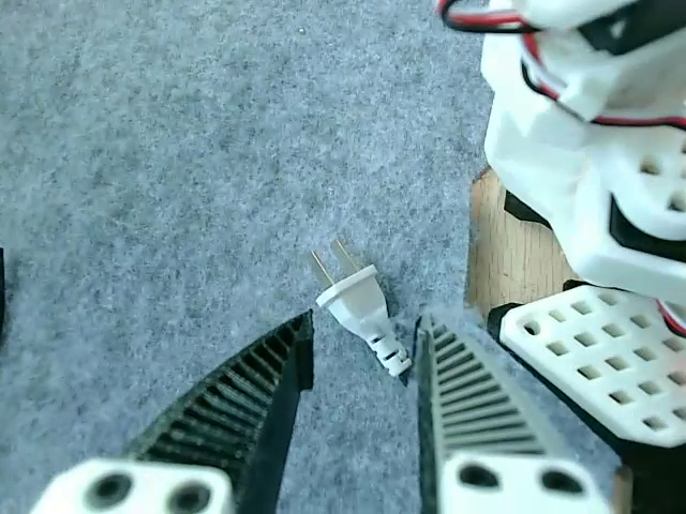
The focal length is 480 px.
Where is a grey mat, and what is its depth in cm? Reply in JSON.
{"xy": [161, 161], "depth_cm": 21.8}
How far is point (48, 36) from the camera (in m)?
0.26
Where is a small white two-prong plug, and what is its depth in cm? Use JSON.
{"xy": [357, 304], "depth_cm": 16.6}
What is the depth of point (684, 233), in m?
0.10
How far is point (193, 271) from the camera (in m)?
0.20
